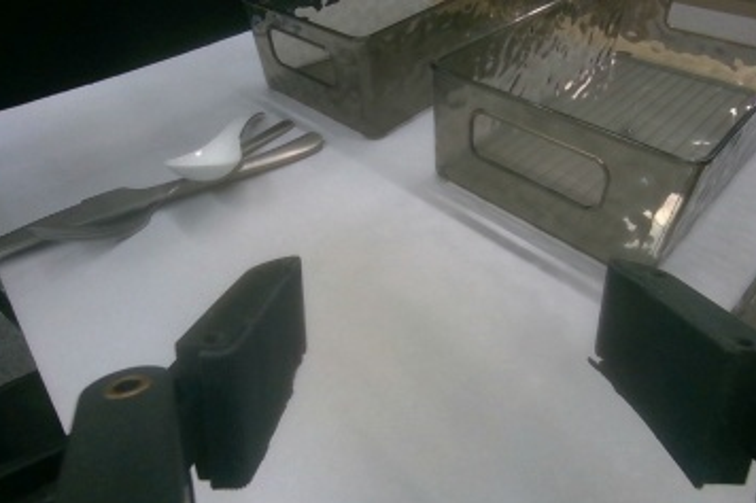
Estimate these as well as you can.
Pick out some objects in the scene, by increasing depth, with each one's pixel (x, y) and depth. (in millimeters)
- white plastic spoon: [217, 158], 305 mm
- clear plastic bin: [364, 64], 310 mm

